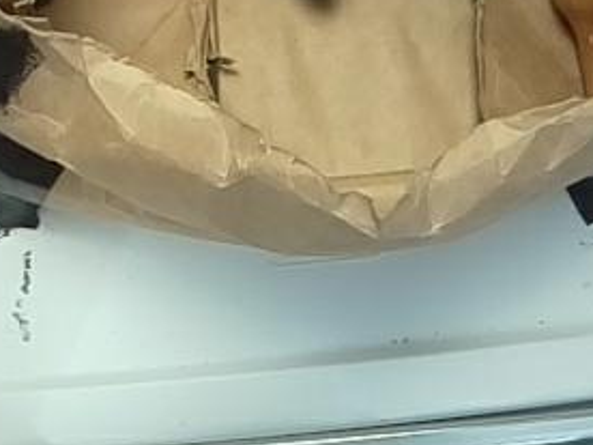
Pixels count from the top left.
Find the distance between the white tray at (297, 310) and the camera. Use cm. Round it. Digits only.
28
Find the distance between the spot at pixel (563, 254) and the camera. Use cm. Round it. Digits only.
29
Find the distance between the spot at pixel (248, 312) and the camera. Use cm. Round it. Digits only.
28
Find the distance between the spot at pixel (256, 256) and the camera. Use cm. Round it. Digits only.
28
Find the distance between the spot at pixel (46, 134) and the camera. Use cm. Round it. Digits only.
17
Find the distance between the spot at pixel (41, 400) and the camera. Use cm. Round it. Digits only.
27
